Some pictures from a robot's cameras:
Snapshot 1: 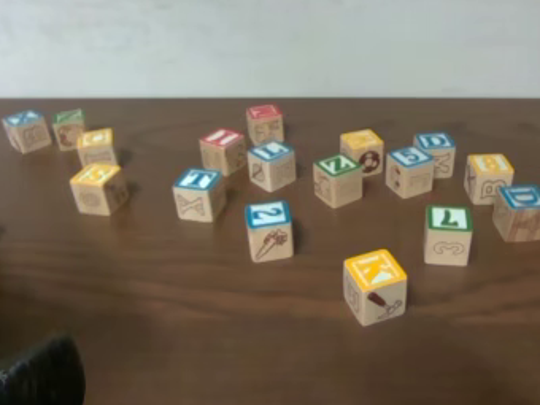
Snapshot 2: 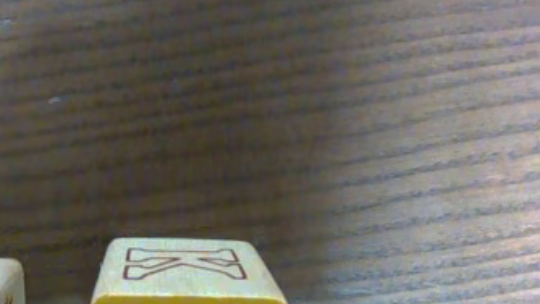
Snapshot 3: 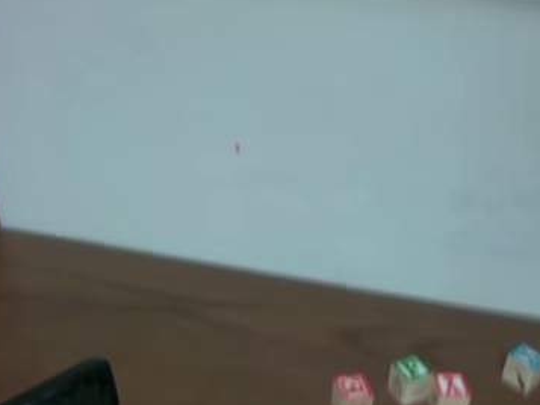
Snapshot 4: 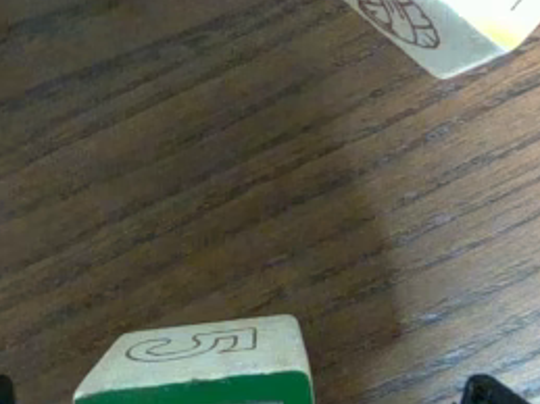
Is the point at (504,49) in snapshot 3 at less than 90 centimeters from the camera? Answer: yes
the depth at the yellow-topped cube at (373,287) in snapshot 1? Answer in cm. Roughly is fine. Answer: 30 centimeters
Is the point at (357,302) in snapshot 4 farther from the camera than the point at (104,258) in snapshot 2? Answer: yes
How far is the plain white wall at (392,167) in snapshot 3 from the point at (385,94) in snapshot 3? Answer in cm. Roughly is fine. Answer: 9 centimeters
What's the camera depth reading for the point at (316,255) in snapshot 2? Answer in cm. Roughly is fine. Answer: 11 centimeters
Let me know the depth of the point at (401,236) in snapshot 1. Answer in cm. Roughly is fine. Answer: 38 centimeters
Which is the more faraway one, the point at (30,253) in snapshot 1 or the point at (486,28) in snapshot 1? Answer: the point at (486,28) in snapshot 1
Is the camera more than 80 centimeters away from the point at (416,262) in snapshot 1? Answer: no
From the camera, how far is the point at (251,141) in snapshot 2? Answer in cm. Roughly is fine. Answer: 10 centimeters
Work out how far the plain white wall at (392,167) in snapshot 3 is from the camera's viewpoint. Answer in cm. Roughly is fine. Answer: 57 centimeters
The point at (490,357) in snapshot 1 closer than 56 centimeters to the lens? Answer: yes
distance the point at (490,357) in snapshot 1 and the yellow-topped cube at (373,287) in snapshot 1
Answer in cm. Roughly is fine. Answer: 8 centimeters
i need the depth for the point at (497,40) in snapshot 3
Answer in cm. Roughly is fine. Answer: 49 centimeters
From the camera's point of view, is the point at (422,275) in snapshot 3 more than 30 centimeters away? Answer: yes
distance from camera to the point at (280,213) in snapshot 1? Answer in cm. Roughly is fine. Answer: 36 centimeters
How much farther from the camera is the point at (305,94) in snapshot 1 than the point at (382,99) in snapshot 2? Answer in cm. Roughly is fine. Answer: 50 centimeters
